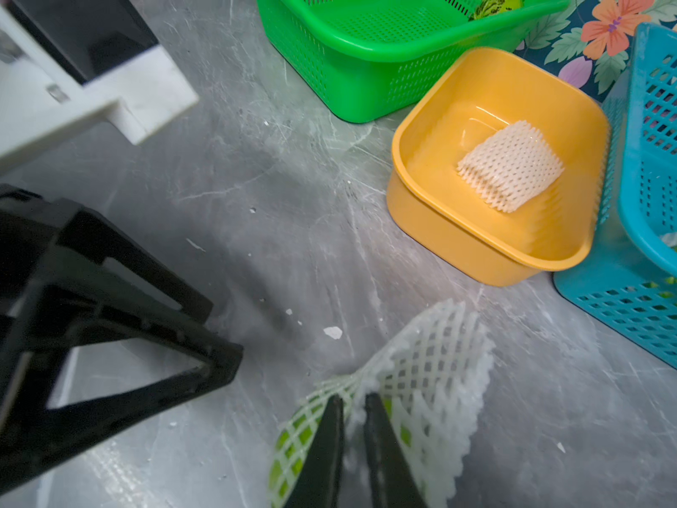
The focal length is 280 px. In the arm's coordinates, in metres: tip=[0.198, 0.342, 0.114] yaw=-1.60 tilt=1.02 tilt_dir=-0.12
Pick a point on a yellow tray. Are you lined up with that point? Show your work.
Yellow tray: pixel (493, 90)
Where the gripper would land if it went straight down: (347, 409)
Offset right in the image ≈ 0.181 m
Offset up in the image ≈ 0.317 m
Image right, in the arm's axes = (cos(yaw), sin(yaw)) = (cos(-1.60), sin(-1.60)) = (-0.029, -1.000)
Image up, in the arm's axes = (-sin(yaw), cos(yaw)) = (1.000, -0.029)
Move = offset right × image right + offset up × image up = 0.181 × (-0.029, -1.000) + 0.317 × (1.000, -0.029) = (0.312, -0.190) m
Target = tip + move = (0.198, 0.342) + (0.312, -0.190) = (0.510, 0.152) m
Length of the move = √(0.312² + (-0.190)²) = 0.365 m
Lined up (within 0.02 m)? 0.365 ≥ 0.02, so no
